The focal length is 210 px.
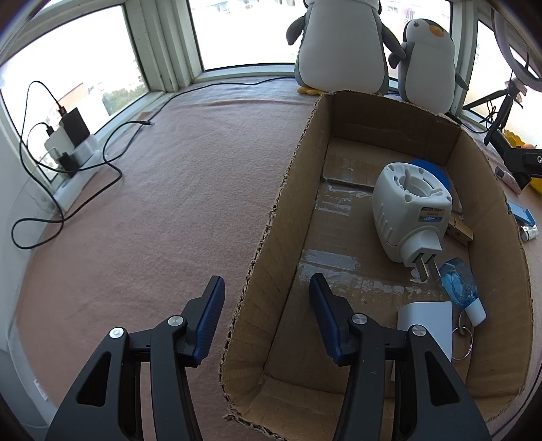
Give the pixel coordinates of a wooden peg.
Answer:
(459, 233)

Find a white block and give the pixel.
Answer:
(427, 323)

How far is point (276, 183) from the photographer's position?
19.2 centimetres

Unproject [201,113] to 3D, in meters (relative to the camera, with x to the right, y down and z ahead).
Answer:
(-0.118, -0.185, 0.314)

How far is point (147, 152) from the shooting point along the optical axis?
262 mm

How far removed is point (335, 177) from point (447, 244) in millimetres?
121

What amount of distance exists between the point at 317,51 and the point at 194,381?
0.448 m

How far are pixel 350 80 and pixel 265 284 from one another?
36.5 cm

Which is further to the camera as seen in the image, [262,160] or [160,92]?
[160,92]

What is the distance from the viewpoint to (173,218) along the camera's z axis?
0.179 metres

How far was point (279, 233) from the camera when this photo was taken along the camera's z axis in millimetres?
100

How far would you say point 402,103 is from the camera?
6.49 inches

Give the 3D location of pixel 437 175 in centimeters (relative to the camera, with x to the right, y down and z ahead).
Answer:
(16.5, -4.6, 15.6)

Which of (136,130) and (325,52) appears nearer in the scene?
(325,52)

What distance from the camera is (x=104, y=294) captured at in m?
0.136

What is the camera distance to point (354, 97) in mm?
182

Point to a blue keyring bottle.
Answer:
(459, 289)

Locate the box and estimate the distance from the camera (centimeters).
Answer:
(389, 115), 18.1 centimeters

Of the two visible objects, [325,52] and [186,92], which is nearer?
[325,52]

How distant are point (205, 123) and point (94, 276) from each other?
258mm

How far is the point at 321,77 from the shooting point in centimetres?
30.0
